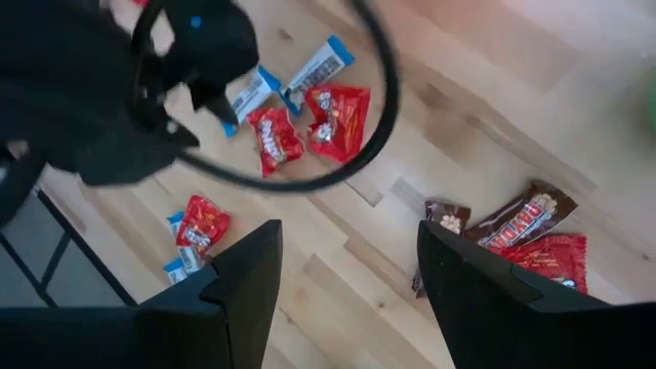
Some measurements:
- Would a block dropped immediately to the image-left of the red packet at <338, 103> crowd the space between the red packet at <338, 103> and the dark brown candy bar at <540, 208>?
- No
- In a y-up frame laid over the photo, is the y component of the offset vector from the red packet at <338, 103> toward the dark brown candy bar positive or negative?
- Negative
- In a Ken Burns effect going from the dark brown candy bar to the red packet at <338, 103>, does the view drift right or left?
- Left
